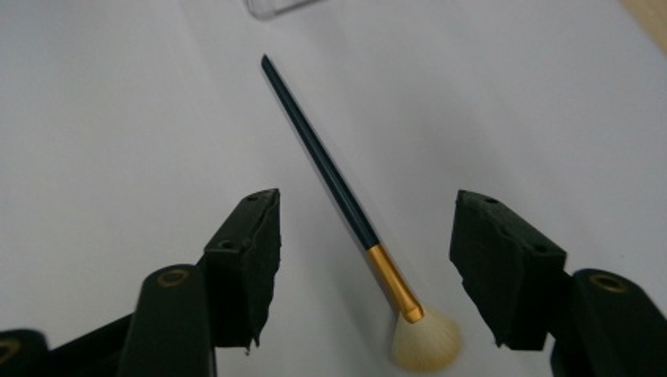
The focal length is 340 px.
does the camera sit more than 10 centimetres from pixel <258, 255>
no
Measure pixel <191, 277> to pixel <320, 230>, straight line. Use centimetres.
I get 9.3 centimetres.
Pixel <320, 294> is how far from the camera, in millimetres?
Looks like 149 millimetres.
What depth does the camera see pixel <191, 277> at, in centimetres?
That's 6.7 centimetres.
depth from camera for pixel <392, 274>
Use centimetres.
The depth is 14.9 centimetres.
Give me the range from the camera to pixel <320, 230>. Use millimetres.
Maybe 157 millimetres.
